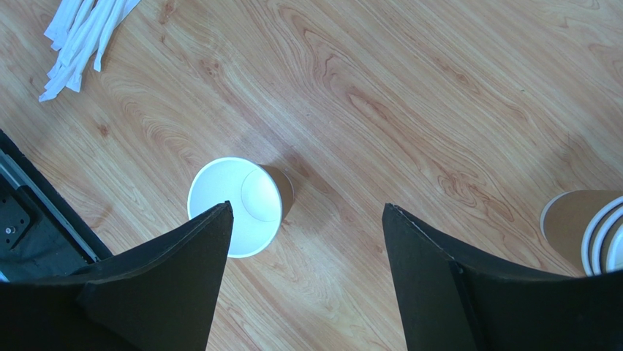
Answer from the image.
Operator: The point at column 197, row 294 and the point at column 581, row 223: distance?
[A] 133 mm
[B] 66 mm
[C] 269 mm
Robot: [C]
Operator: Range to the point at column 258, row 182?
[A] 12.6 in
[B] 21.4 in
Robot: [A]
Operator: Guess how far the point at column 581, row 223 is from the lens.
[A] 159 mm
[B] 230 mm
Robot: [B]
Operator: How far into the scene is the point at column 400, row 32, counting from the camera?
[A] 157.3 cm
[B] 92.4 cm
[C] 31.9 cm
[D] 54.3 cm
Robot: [C]
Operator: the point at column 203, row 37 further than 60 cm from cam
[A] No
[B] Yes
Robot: [A]
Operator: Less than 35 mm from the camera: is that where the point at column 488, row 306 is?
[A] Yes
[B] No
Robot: [B]
